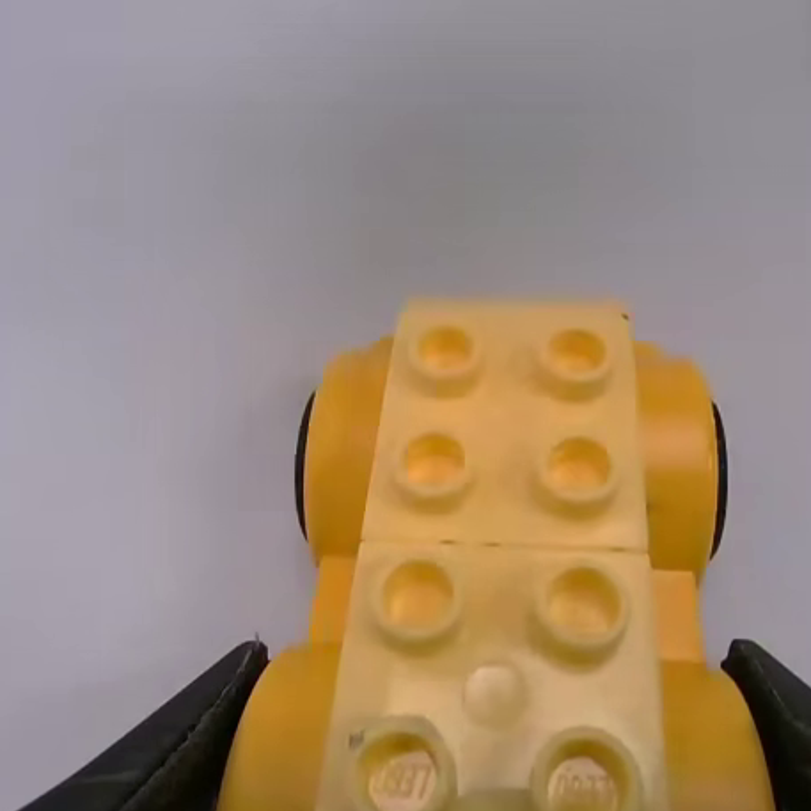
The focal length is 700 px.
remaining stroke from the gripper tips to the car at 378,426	11 millimetres
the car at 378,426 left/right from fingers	14 millimetres left
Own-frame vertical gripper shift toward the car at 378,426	Up
